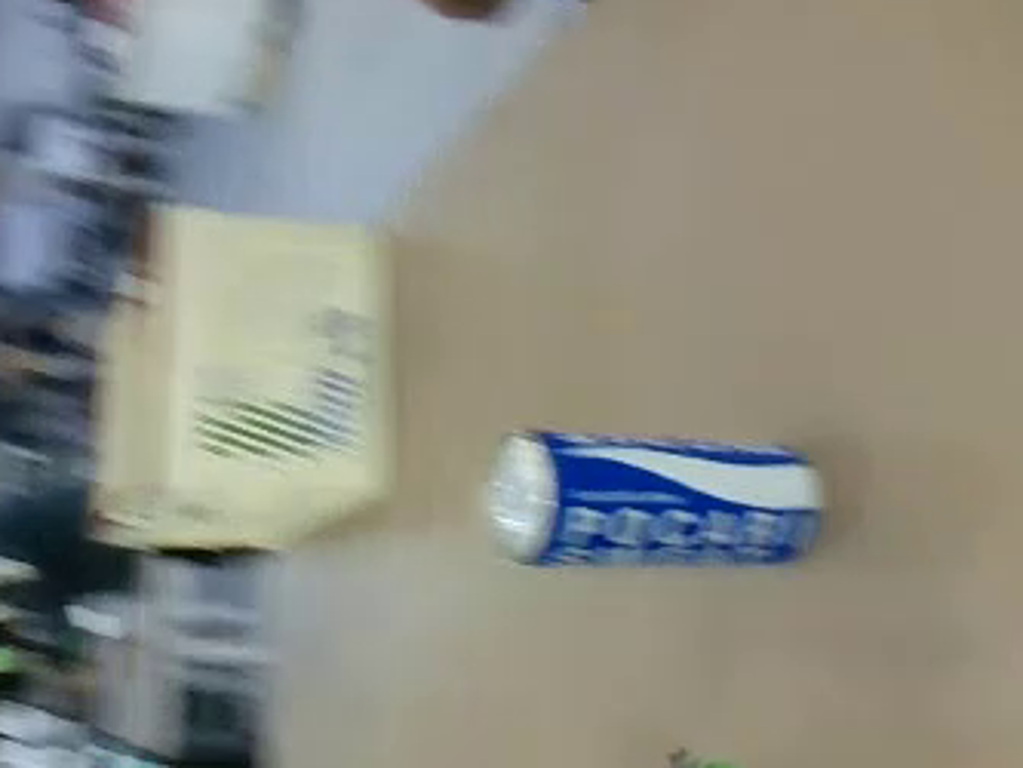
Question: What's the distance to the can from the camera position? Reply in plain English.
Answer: Seen from the camera, the can lies at a depth of 0.407 metres.

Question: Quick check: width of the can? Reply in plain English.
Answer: The breadth of the can is about 0.049 metres.

